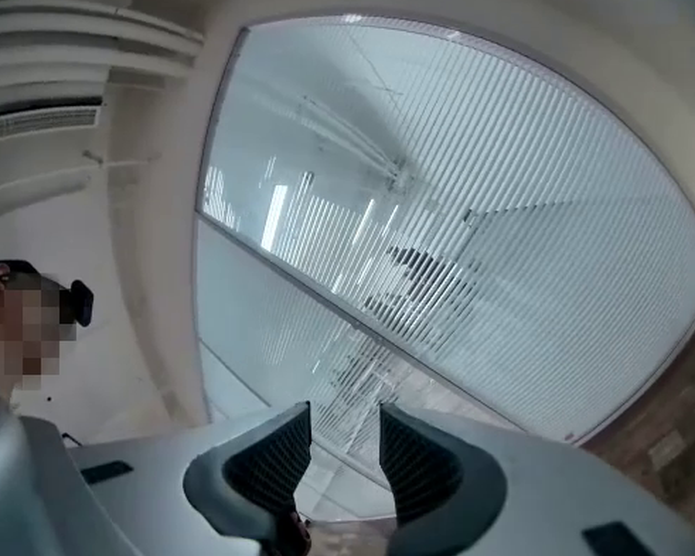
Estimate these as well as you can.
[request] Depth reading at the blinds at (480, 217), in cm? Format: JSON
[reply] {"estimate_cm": 52.3}
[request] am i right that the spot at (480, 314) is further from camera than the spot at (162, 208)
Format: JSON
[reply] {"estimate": false}
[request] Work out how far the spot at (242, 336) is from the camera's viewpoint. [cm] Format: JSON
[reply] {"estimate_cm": 111.6}
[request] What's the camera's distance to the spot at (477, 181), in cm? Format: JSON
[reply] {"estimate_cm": 49.8}
